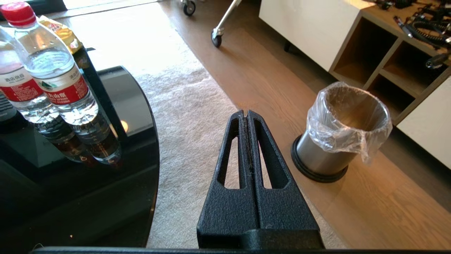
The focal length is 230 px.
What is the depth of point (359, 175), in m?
0.919
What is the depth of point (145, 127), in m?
0.445
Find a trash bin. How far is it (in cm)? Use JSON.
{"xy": [348, 131], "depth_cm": 64.7}
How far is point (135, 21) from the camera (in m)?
1.511
